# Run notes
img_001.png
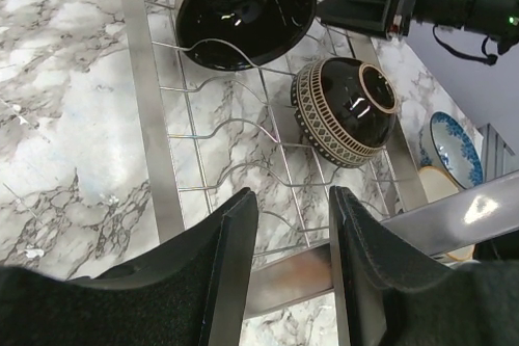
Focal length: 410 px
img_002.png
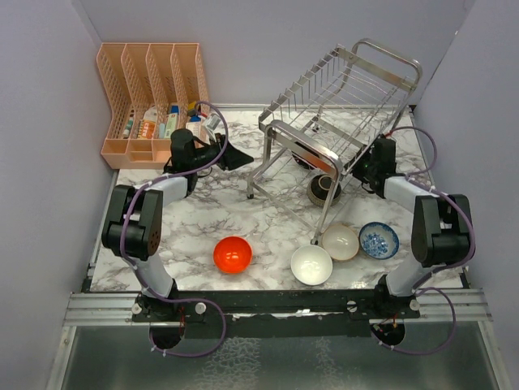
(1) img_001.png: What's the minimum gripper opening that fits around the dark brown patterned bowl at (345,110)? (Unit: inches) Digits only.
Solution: 3.6
